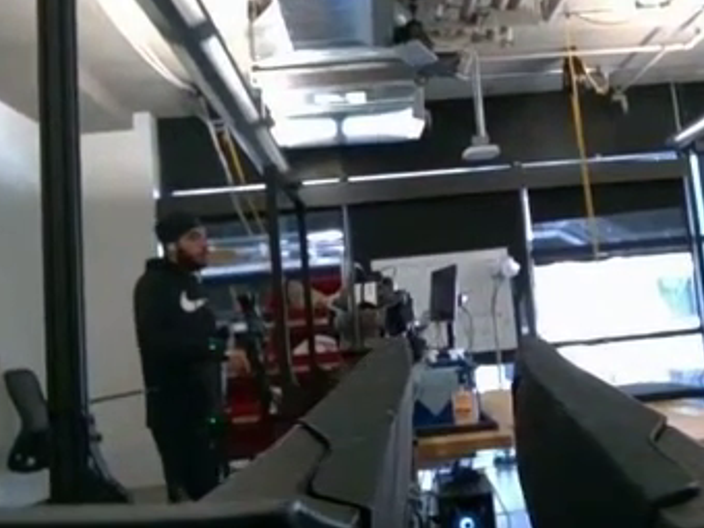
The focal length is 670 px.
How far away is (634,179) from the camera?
4.749 meters

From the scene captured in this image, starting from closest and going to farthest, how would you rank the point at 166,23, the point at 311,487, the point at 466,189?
the point at 311,487
the point at 166,23
the point at 466,189

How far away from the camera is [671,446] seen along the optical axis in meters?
0.068

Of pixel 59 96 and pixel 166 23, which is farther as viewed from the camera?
pixel 166 23

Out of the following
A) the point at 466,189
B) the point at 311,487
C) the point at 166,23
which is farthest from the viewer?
the point at 466,189

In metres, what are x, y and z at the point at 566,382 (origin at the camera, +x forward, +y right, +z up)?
(0.086, 0.028, -0.015)

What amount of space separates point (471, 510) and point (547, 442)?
2802 millimetres

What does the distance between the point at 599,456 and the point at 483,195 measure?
16.037ft

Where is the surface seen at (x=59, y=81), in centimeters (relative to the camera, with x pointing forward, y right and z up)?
(81.4, -33.9, 21.2)

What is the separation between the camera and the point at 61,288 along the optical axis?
786mm

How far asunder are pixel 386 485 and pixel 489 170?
4.933 metres

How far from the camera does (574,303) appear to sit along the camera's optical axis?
4.661 meters

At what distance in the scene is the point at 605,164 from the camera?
4780mm

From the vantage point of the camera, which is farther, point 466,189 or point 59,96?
point 466,189

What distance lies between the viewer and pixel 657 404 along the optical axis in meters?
2.473

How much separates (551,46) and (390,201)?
1.527m

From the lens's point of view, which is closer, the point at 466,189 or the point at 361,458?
the point at 361,458

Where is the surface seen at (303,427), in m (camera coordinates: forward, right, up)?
(0.076, -0.005, -0.018)

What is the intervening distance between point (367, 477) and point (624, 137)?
5.222m

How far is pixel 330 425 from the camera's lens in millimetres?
76

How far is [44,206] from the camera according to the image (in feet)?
2.613

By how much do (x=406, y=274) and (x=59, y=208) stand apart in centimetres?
383.3

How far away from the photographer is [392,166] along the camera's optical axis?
4.931m
